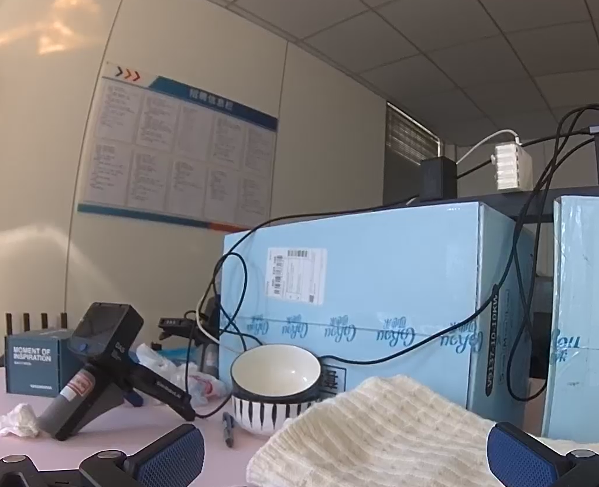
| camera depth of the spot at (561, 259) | 0.3 m |
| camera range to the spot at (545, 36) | 2.2 m |
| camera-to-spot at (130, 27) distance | 2.0 m |
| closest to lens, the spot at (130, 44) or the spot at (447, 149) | the spot at (130, 44) |
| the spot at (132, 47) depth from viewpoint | 2.0 m |
